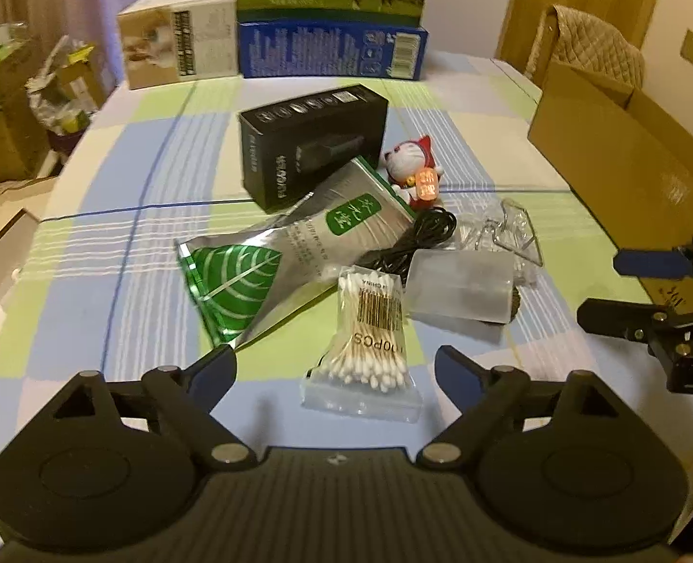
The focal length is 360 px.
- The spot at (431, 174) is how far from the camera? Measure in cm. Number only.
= 30.2
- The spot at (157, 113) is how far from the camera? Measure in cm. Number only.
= 39.4
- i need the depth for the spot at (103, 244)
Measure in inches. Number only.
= 10.5
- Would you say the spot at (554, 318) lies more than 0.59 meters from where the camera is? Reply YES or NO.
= NO.
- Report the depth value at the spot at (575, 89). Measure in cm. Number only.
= 32.5
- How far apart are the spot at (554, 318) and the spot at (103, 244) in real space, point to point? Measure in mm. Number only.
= 392
